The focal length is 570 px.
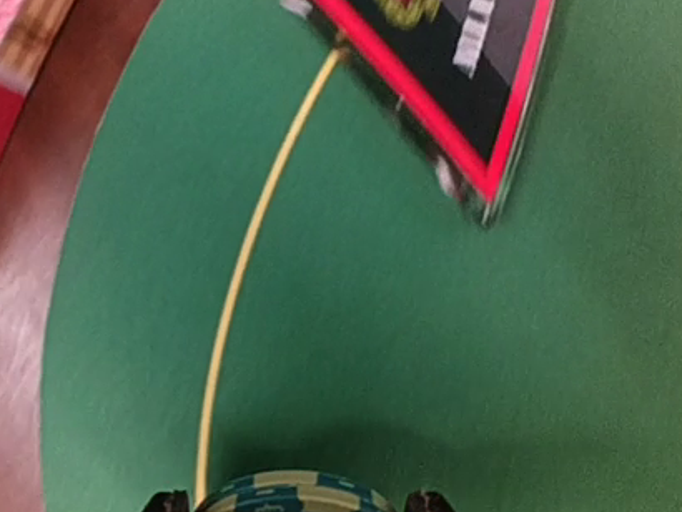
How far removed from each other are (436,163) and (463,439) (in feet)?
0.186

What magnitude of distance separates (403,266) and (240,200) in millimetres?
33

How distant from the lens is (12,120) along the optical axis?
0.098m

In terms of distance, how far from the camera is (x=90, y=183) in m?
0.101

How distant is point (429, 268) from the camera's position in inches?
4.28

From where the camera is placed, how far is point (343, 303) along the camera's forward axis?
0.353 feet

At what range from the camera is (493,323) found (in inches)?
4.37

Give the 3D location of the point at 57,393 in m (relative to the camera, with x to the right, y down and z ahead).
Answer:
(-0.058, 0.029, 0.104)

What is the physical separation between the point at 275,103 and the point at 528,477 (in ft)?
0.314

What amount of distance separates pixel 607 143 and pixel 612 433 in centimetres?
6.5

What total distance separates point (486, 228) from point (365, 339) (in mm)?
32

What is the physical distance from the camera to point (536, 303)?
11.2 centimetres

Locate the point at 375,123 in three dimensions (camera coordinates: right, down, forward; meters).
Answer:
(0.007, -0.025, 0.106)

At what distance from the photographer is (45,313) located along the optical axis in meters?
0.104

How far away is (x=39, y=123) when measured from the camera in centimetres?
10.1

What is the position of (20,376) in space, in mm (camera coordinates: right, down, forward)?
(-67, 27, 105)

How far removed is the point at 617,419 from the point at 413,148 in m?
0.077

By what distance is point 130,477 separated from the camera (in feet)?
0.349
